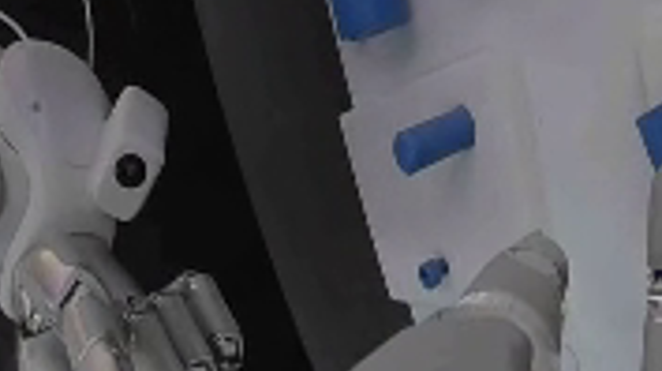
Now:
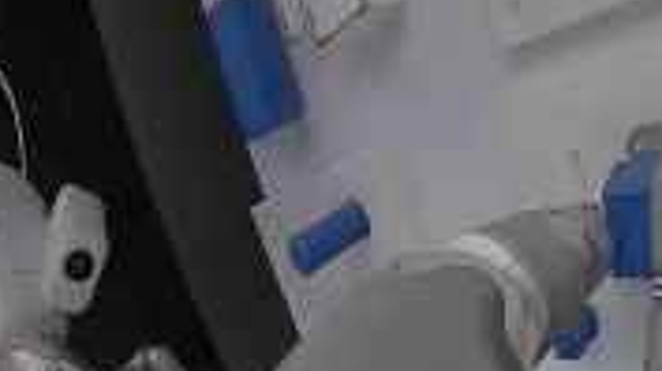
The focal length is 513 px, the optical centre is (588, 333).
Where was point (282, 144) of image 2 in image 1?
[382, 49]
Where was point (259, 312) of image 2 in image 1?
[326, 238]
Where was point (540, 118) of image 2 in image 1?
out of view
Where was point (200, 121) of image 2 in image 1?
[285, 30]
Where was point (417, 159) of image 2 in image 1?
[536, 71]
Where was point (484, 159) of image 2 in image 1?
[613, 75]
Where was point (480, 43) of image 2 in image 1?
out of view
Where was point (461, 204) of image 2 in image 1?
[581, 121]
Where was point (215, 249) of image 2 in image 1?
[286, 164]
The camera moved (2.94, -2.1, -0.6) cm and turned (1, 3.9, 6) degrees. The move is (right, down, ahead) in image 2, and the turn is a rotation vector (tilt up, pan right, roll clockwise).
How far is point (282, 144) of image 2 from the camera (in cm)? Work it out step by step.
In image 1: (382, 49)
Lens distortion: too large to triangulate
Depth by eye: about 25.2 cm
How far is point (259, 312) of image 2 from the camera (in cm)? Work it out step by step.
In image 1: (326, 238)
Lens distortion: too large to triangulate
Depth by eye: about 36.3 cm
